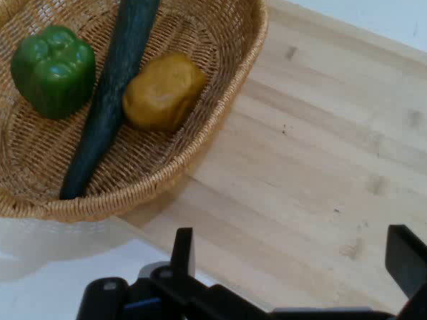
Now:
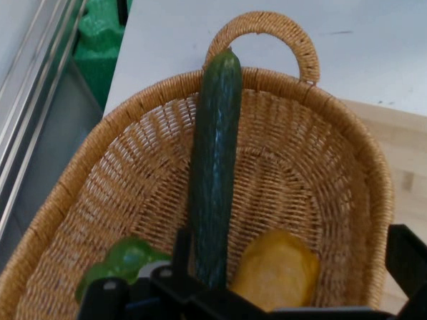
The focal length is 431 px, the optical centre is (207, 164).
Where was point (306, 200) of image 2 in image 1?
[211, 52]
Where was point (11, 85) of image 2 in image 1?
out of view
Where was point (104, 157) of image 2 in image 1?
out of view
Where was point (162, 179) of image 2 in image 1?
[98, 20]
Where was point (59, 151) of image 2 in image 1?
hidden
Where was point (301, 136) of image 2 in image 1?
[218, 5]
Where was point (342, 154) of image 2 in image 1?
[244, 17]
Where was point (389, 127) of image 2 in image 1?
[289, 16]
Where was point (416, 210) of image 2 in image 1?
[291, 73]
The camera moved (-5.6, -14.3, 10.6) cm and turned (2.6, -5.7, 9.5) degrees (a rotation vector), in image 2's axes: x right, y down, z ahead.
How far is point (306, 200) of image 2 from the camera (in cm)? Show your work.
Match in image 1: (211, 52)
Lens distortion: small
Without the rotation = (211, 52) rotated by (-2.6, 5.7, -9.5) degrees = (237, 70)
Disparity in y = 70 - 200 = -130 px
Pixels from centre = 70 - 164 = -94 px
Depth = (focal length × move down - pixels from centre × move ahead) / disparity = (431 × (-14.3) - (-94) × 10.6) / (-130) = (-6163.3 - (-996.4)) / (-130) = -5166.9 / (-130) = 39.7 cm
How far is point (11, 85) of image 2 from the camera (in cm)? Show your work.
Match in image 1: out of view, so can't triangulate
Estimated depth ≈ 61.9 cm
